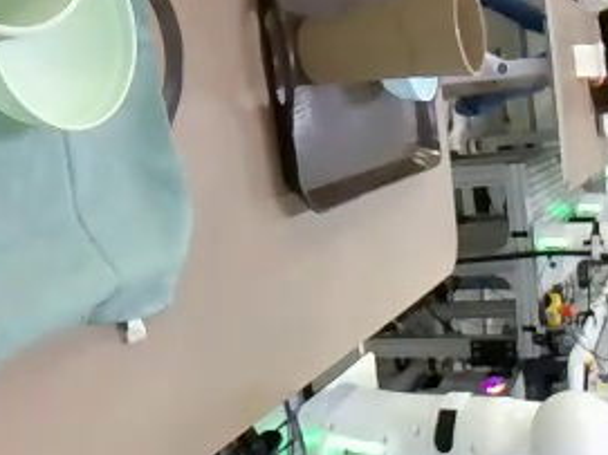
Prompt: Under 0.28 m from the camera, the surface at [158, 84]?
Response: Nope

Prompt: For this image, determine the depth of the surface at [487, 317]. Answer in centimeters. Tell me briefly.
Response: The distance from the camera to the surface at [487, 317] is 293.4 cm.

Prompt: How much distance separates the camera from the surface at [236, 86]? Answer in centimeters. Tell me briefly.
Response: In this image, the depth of the surface at [236, 86] is roughly 66.5 cm.

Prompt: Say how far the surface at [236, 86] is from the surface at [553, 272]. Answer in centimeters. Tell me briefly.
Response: Straight-line distance, the surface at [236, 86] to the surface at [553, 272]: 201.1 cm.

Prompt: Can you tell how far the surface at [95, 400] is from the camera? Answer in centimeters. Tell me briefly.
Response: The camera sees the surface at [95, 400] at a depth of 49.7 cm.

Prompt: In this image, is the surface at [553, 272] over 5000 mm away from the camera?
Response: Nope

